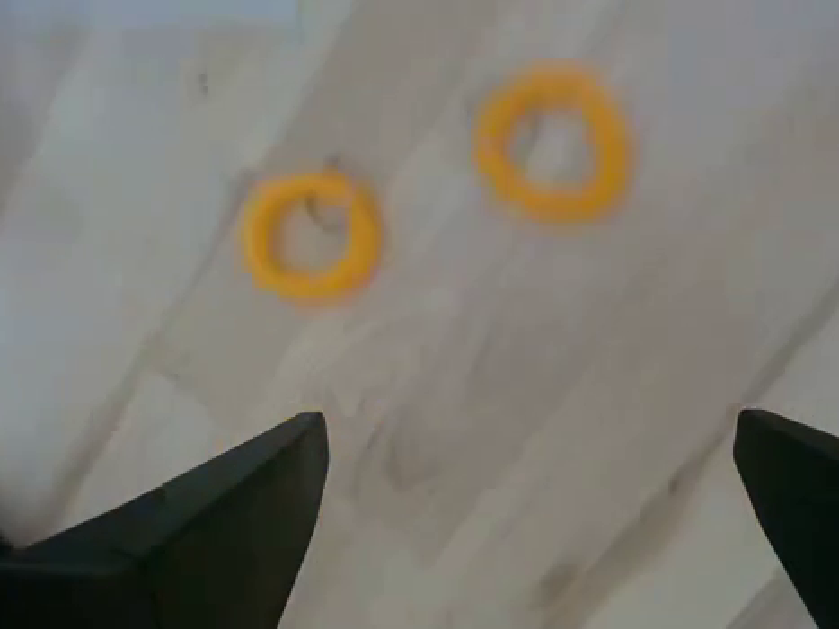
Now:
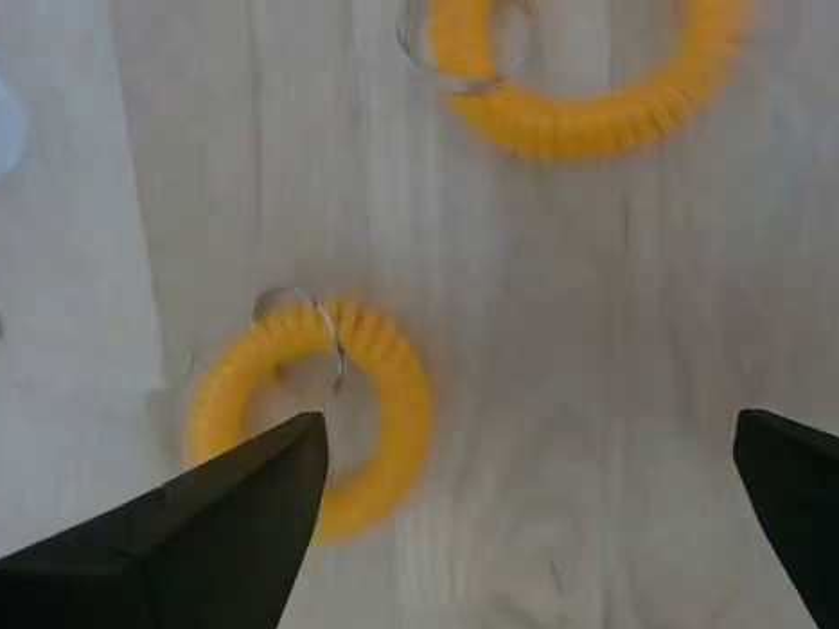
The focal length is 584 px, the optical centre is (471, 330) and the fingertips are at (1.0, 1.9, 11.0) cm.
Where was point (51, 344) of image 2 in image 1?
[221, 110]
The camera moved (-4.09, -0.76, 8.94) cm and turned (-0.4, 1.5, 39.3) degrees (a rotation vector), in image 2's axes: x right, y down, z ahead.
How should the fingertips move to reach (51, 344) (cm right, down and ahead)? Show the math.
In image 1: (221, 110)
Lens distortion: small
Corrected for the turn = (221, 110) rotated by (0.4, -1.5, -39.3) degrees = (117, 319)
Disparity in x = 117 - 51 = 66 px
Pixels from centre = 117 - 471 = -354 px
Depth = (focal length × move right - pixels from centre × move ahead) / disparity = (584 × (-4.09) - (-354) × 8.94) / 66 = (-2388.56 - (-3164.76)) / 66 = 776.2 / 66 = 11.8 cm
Right of the camera = (x - centre x) × depth / focal length = (51 - 471) × 11.8 / 584 = -8.5 cm
Down from the camera = (y - centre y) × depth / focal length = (344 - 330) × 11.8 / 584 = 0.3 cm
From the fingertips = (right, down, depth) - fingertips = (-8.5, 0.3, 11.8) - (1.0, 1.9, 11.0) = (-9.5, -1.6, 0.8) cm
Between the fingers? no
